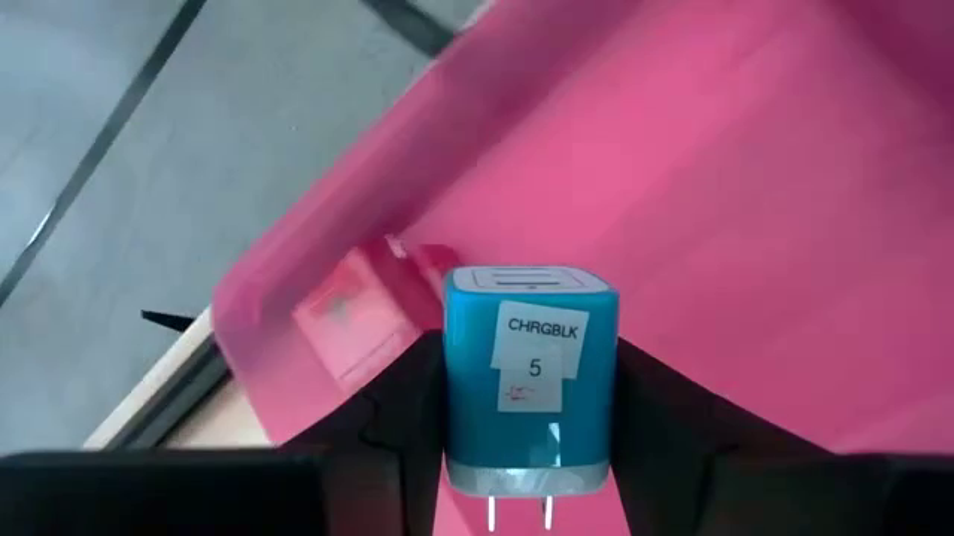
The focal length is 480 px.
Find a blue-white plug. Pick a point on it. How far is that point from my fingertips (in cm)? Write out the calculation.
Where the fingertips would meet: pixel (524, 352), depth ≈ 10.9 cm
Blue-white plug: pixel (531, 314), depth ≈ 8.4 cm
Forward = object depth - fingertip depth = 8.4 - 10.9 = -2.5 cm
Right of the fingertips ≈ -0.1 cm
Down from the fingertips ≈ -1.1 cm
Total distance = sqrt(forward^2 + right^2 + down^2) = sqrt((-2.5)^2 + (-0.1)^2 + (-1.1)^2) = 2.7 cm
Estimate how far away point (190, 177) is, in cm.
148.7
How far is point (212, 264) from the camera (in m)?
1.474
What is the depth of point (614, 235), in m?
0.196
